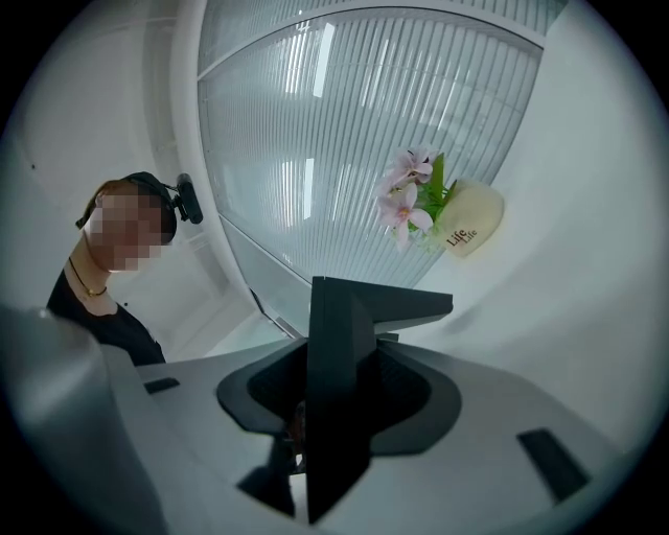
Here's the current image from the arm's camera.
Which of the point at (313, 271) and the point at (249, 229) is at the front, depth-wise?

The point at (313, 271)

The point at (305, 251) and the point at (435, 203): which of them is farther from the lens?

The point at (305, 251)

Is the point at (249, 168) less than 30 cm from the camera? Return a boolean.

False

